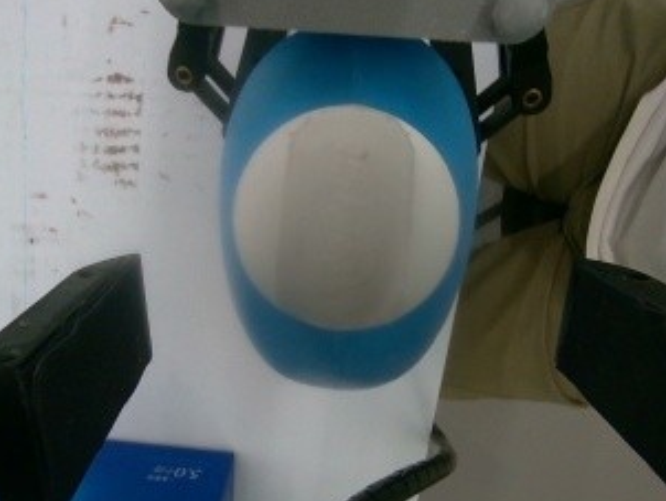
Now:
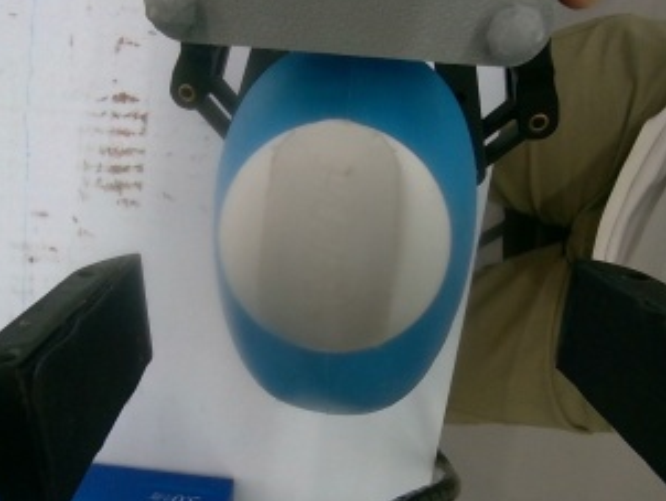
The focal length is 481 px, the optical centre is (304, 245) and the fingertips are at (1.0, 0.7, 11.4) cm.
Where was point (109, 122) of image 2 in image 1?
[104, 103]
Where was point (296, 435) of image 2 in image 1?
[298, 410]
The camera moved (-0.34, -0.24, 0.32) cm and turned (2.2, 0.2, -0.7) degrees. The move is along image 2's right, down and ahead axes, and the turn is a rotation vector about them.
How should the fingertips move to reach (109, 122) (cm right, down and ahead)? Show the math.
Same point in image 1: (104, 103)
Lens distortion: small
Corrected for the turn = (104, 103) rotated by (-2.2, -0.2, 0.7) degrees = (106, 120)
Parallax in x = 106 - 109 = -3 px, too small to triangulate
Depth ≈ 30.6 cm
Right of the camera = (x - centre x) * depth / focal length = (109 - 304) * 30.6 / 481 = -12.4 cm
Down from the camera = (y - centre y) * depth / focal length = (122 - 245) * 30.6 / 481 = -7.8 cm
From the fingertips = (right, down, depth) - fingertips = (-12.4, -7.8, 30.6) - (1.0, 0.7, 11.4) = (-13.4, -8.5, 19.2) cm
Between the fingers? no
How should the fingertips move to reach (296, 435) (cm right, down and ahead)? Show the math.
Same point in image 1: (298, 410)
Lens distortion: small
Corrected for the turn = (298, 410) rotated by (-2.2, -0.2, 0.7) degrees = (294, 431)
Parallax in y = 431 - 435 = -4 px, too small to triangulate
Depth ≈ 33.7 cm
Right of the camera = (x - centre x) * depth / focal length = (296 - 304) * 33.7 / 481 = -0.6 cm
Down from the camera = (y - centre y) * depth / focal length = (435 - 245) * 33.7 / 481 = 13.3 cm
From the fingertips = (right, down, depth) - fingertips = (-0.6, 13.3, 33.7) - (1.0, 0.7, 11.4) = (-1.6, 12.6, 22.3) cm
Between the fingers? no
